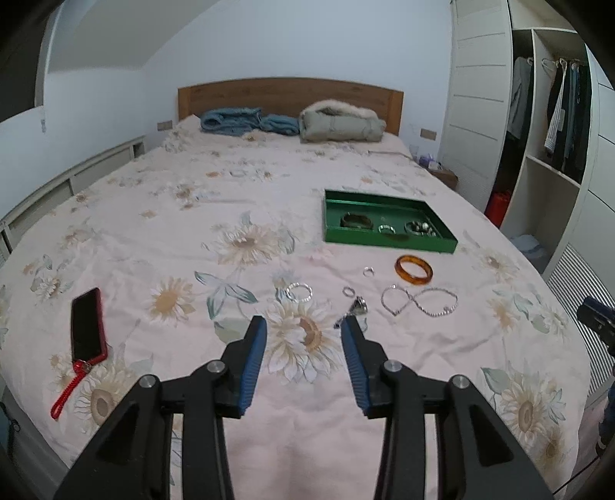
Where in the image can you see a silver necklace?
[421, 300]

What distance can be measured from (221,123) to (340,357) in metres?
1.603

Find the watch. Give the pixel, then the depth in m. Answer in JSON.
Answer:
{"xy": [355, 307], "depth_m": 0.333}

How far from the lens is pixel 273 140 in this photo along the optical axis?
1.354 metres

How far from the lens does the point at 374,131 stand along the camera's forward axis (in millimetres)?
1292

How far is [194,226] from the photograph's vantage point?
0.485 metres

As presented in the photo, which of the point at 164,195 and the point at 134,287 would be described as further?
the point at 164,195

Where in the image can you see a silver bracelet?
[299,292]

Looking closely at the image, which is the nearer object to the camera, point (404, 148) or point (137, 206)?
point (137, 206)

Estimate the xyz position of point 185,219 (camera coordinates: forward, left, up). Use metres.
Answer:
(0.513, 0.288, 0.097)

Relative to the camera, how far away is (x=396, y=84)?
144.5 centimetres

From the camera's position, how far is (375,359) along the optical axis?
0.273 feet

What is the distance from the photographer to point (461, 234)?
0.528m

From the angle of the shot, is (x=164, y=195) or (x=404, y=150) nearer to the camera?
(x=164, y=195)

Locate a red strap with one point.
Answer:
(67, 394)

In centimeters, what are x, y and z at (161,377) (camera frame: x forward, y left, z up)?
(21.4, 16.8, -13.8)

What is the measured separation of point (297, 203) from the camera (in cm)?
60.0

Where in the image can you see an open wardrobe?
(554, 126)

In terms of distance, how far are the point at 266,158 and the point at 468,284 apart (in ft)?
3.136

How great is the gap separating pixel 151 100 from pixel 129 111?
23.5 cm

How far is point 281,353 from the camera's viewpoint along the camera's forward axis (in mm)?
264

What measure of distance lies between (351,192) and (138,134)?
2187mm

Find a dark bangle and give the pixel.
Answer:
(355, 220)
